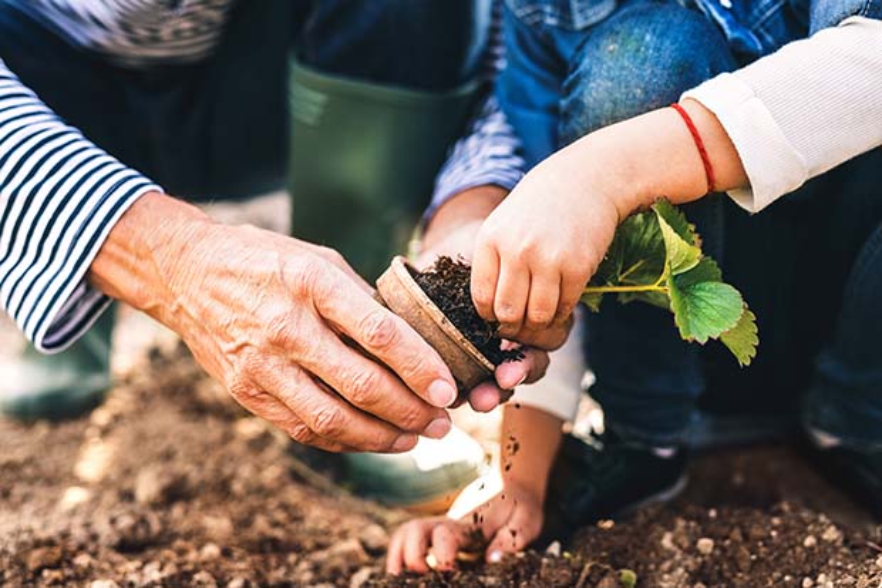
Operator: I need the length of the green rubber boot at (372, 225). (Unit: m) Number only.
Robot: 0.316
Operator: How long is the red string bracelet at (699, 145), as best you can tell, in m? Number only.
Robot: 0.049
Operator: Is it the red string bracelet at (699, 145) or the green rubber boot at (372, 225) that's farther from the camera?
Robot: green rubber boot
